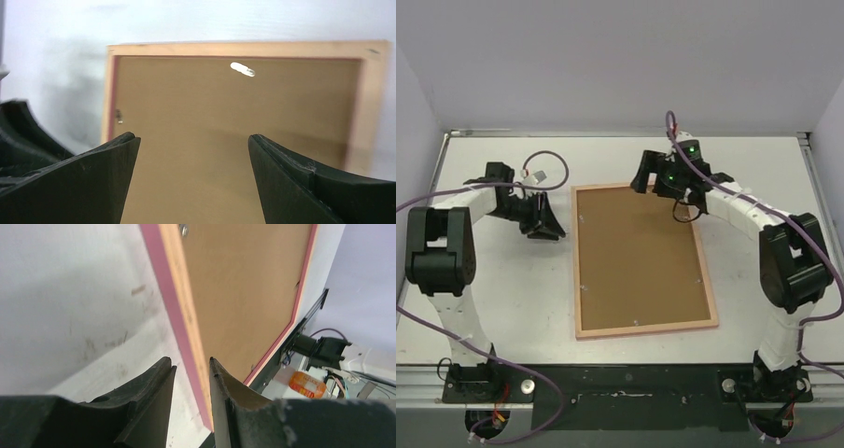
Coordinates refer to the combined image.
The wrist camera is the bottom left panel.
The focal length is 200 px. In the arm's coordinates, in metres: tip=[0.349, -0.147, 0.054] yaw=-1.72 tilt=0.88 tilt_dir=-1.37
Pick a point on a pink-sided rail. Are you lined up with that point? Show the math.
Pink-sided rail: at (173, 284)
Where the gripper would land if it went straight down: (149, 336)
Gap right in the picture ~ 0.017 m
Gap up in the picture ~ 0.045 m
Picture right, in the arm's axes = (cos(yaw), sin(yaw)) = (cos(-1.72), sin(-1.72)) = (-0.149, -0.989)
Picture up, in the arm's axes = (-sin(yaw), cos(yaw)) = (0.989, -0.149)
Move = gap right * picture right + gap up * picture up = 0.017 * (-0.149, -0.989) + 0.045 * (0.989, -0.149) = (0.042, -0.024) m
New position = tip + move = (0.349, -0.147) + (0.042, -0.024) = (0.391, -0.171) m
Length of the move = sqrt(0.042**2 + (-0.024)**2) = 0.048 m
Lined up (within 0.02 m)? 0.048 >= 0.02, so no
